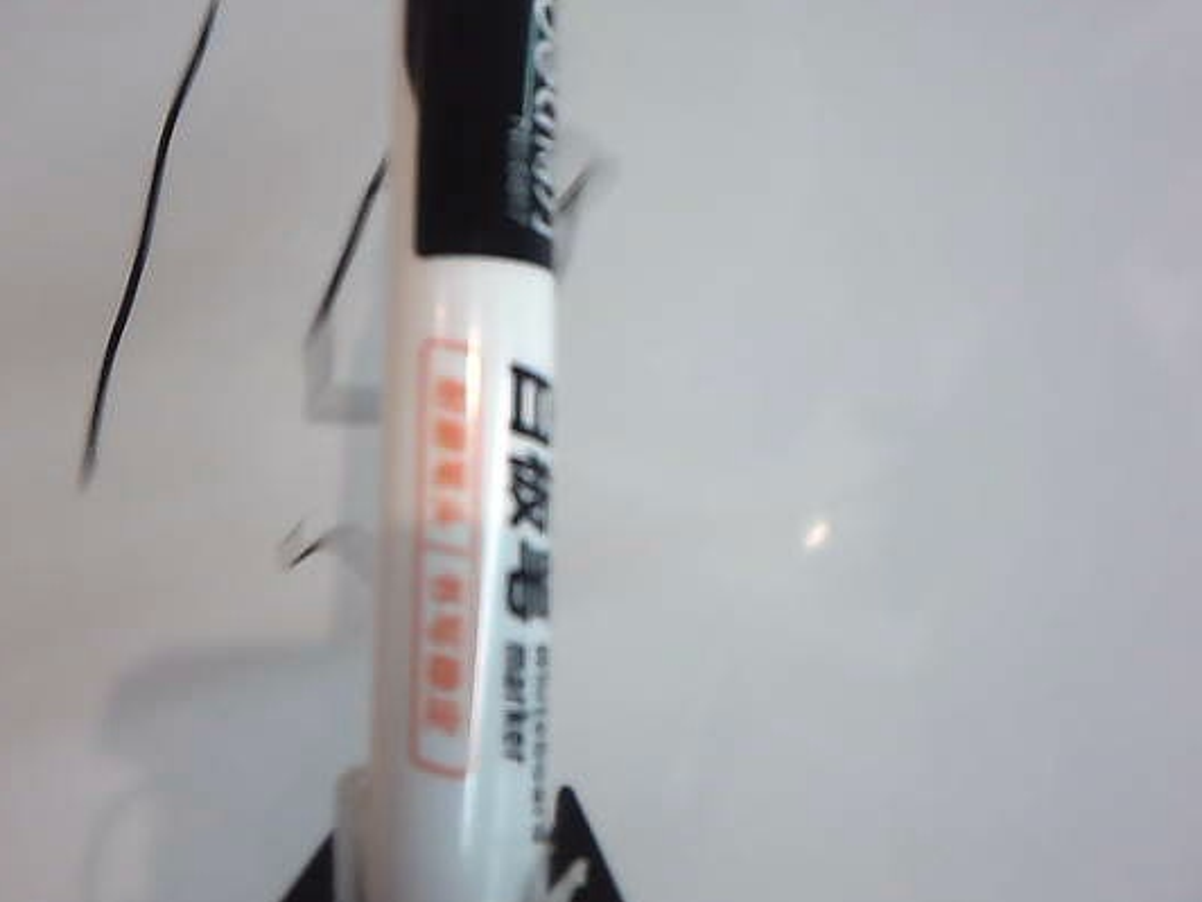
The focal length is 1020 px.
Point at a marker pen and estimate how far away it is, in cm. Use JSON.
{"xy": [455, 801], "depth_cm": 8.4}
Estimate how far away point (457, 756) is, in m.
0.084
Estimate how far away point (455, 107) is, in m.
0.089
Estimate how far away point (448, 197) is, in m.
0.088
